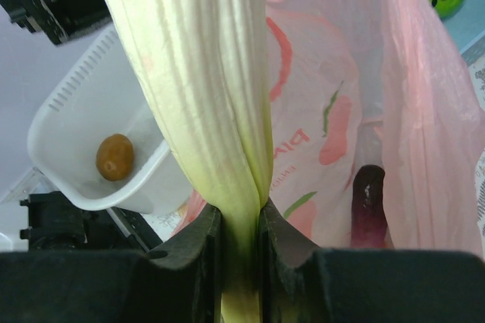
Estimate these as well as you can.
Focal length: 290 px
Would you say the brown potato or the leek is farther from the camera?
the brown potato
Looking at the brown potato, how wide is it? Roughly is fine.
about 6 cm
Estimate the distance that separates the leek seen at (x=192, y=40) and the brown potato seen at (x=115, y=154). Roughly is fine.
about 49 cm
